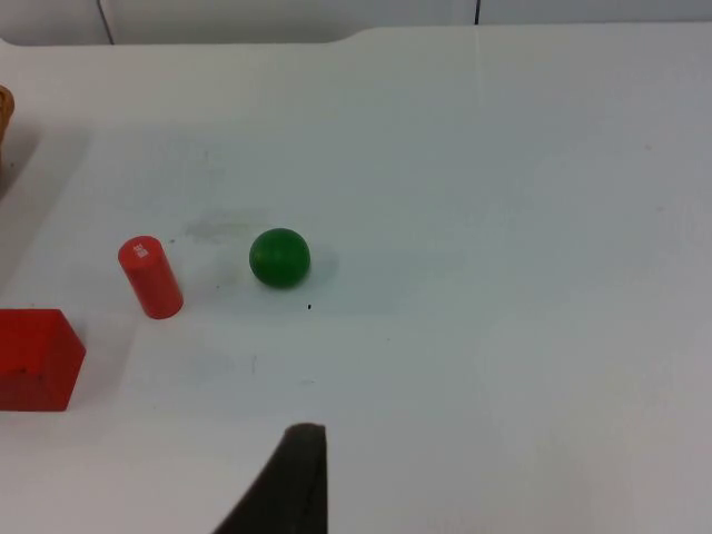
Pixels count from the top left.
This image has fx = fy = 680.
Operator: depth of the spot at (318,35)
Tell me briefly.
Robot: Close to 0.74m.
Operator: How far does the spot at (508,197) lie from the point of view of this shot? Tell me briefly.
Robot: Approximately 0.55m.
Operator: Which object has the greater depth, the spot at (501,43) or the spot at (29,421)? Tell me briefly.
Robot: That would be the spot at (501,43).
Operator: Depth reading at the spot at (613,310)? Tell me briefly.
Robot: About 0.47m.
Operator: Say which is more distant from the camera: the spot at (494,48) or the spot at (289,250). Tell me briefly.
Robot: The spot at (494,48) is further.
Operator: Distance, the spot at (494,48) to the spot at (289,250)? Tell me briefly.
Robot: Straight line: 0.36m.
